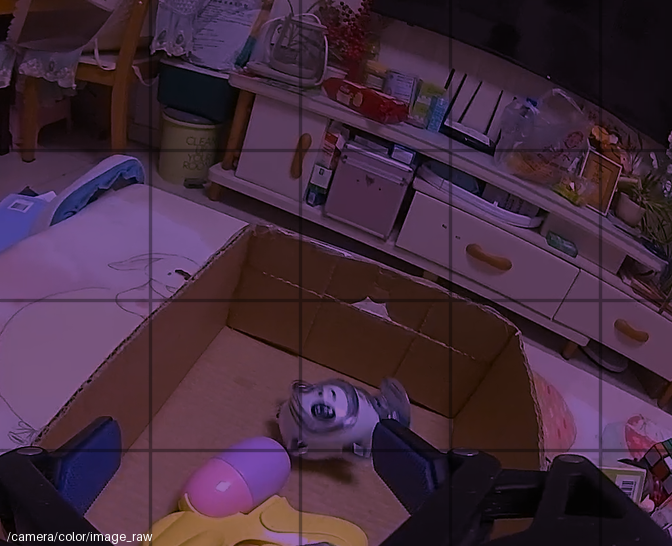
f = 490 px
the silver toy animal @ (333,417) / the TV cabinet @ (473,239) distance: 4 feet
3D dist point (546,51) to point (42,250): 5 feet
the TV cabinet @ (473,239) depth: 4 feet
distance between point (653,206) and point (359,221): 3 feet
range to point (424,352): 1 foot
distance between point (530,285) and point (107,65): 4 feet
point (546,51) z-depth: 4 feet
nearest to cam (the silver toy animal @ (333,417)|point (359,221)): the silver toy animal @ (333,417)
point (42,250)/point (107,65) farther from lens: point (107,65)
